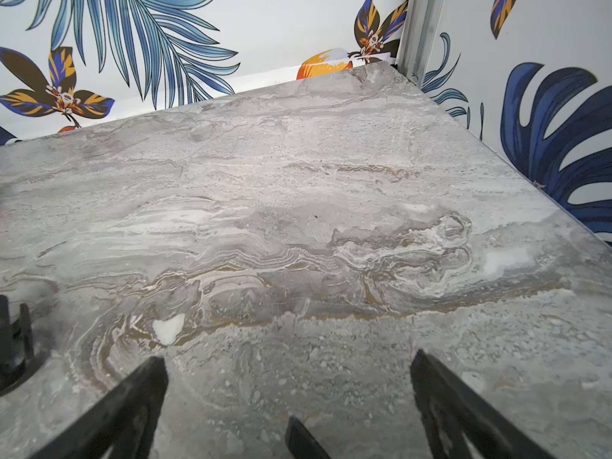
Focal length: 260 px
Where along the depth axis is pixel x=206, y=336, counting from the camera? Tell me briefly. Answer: I'd say 16.1 centimetres.
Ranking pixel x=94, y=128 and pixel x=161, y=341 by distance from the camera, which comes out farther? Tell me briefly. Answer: Pixel x=94, y=128 is more distant.
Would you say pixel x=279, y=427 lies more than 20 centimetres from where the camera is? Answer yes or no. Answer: No
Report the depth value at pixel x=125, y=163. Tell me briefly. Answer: Its depth is about 28.2 centimetres.
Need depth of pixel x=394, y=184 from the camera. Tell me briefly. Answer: About 23.4 centimetres from the camera.
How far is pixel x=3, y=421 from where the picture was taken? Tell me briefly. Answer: Maybe 13.8 centimetres.
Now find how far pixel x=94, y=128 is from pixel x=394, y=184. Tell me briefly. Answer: Best guess: 39.6 centimetres.
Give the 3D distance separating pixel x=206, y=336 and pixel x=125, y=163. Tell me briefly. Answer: It's about 23.1 centimetres.
